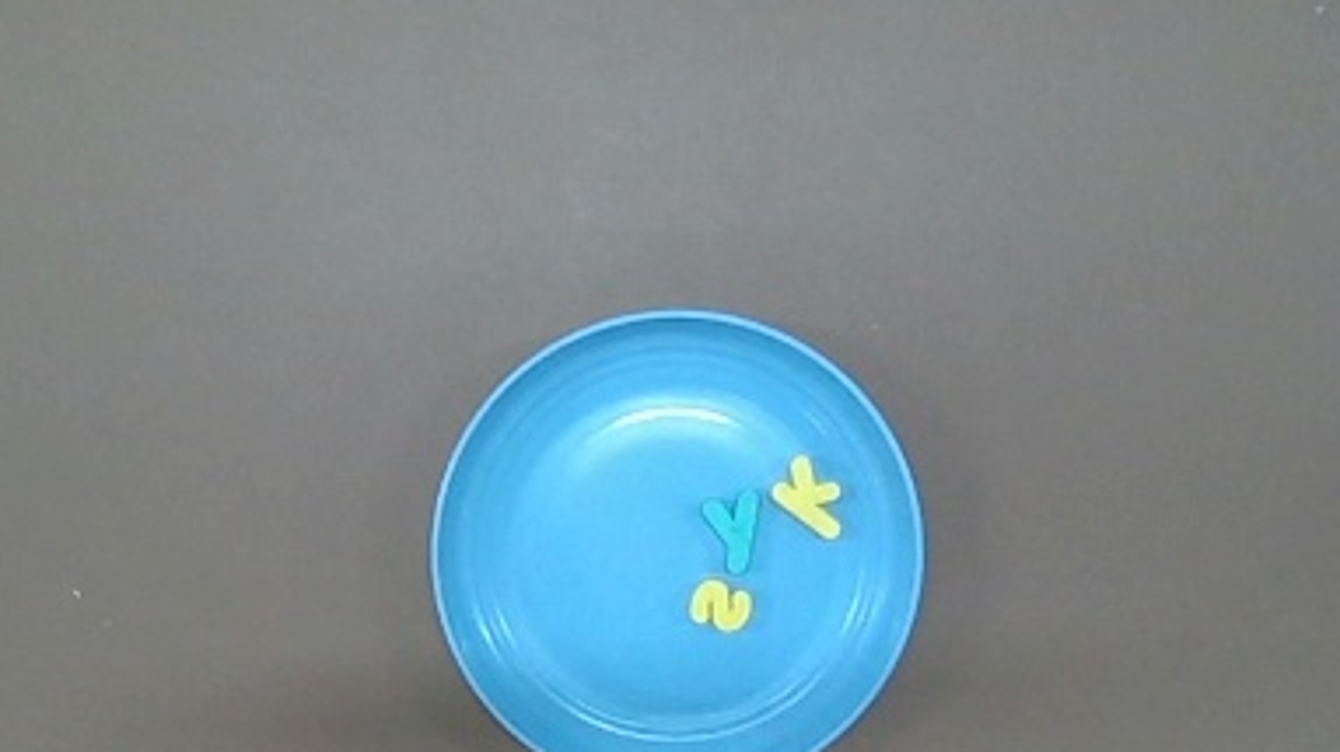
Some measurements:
<question>Is the width of the blue plate at (635, 466) above 20 inches? Reply YES or NO.</question>
<answer>NO</answer>
<question>What's the distance from my viewpoint to the blue plate at (635, 466)?</question>
<answer>It's about 22.0 inches away.</answer>
